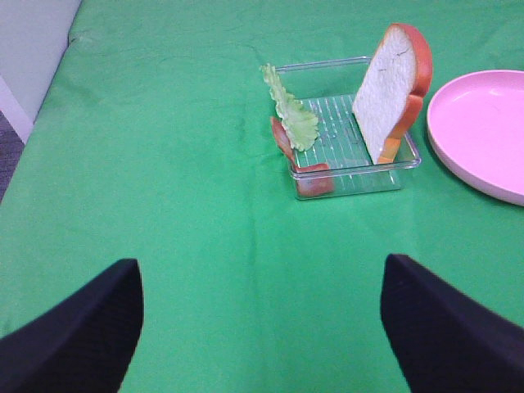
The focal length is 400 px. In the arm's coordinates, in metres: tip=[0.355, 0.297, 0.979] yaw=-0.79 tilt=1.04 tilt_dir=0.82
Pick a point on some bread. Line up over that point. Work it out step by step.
Bread: pixel (391, 92)
Spot straight below the gripper: below the image
Error right in the image: about 0.132 m
Error up in the image: about 0.288 m
Image right, in the arm's axes = (cos(yaw), sin(yaw)) = (cos(-0.79), sin(-0.79)) = (0.704, -0.710)
Image up, in the arm's axes = (-sin(yaw), cos(yaw)) = (0.710, 0.704)
Move = error right * image right + error up * image up = 0.132 * (0.704, -0.710) + 0.288 * (0.710, 0.704) = (0.297, 0.109) m
Goal = tip + move = (0.355, 0.297) + (0.297, 0.109) = (0.652, 0.406) m
Distance to move = sqrt(0.297^2 + 0.109^2) = 0.316 m
Lined up to begin with (within 0.02 m)? 0.316 >= 0.02, so no
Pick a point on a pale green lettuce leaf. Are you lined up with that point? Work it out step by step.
Pale green lettuce leaf: pixel (299, 120)
Spot straight below the gripper: below the image
Error right in the image: about 0.039 m
Error up in the image: about 0.333 m
Image right, in the arm's axes = (cos(yaw), sin(yaw)) = (cos(-0.79), sin(-0.79)) = (0.704, -0.710)
Image up, in the arm's axes = (-sin(yaw), cos(yaw)) = (0.710, 0.704)
Move = error right * image right + error up * image up = 0.039 * (0.704, -0.710) + 0.333 * (0.710, 0.704) = (0.264, 0.207) m
Goal = tip + move = (0.355, 0.297) + (0.264, 0.207) = (0.619, 0.504) m
Distance to move = sqrt(0.264^2 + 0.207^2) = 0.335 m
Lined up (within 0.02 m)? 0.335 >= 0.02, so no
